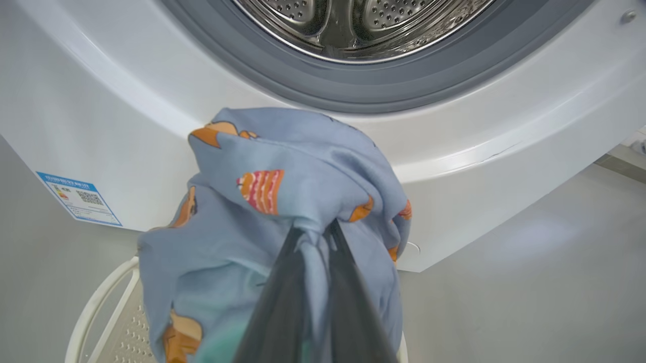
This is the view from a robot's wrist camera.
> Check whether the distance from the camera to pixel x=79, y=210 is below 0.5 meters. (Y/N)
Y.
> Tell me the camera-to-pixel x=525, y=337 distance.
That's 0.458 meters.
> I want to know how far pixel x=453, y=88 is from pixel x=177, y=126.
They're about 0.239 meters apart.
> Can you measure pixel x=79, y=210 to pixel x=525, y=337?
Roughly 0.782 meters in a straight line.
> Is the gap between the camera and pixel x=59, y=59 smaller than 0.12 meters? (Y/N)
N.
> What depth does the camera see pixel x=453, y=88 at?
Looks like 0.196 meters.
